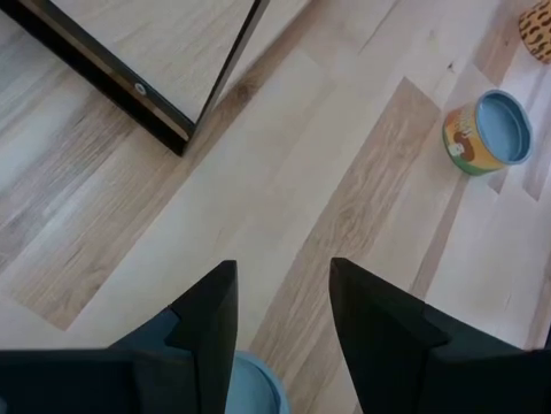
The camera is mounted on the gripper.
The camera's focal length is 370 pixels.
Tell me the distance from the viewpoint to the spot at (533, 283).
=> Estimated at 13.4 inches.
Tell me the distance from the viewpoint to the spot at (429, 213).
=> Estimated at 12.1 inches.
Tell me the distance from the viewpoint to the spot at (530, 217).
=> Estimated at 14.1 inches.
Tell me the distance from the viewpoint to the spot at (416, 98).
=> Estimated at 12.9 inches.
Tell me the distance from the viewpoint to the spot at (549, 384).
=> Estimated at 1.5 inches.
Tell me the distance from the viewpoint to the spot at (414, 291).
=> Estimated at 11.2 inches.
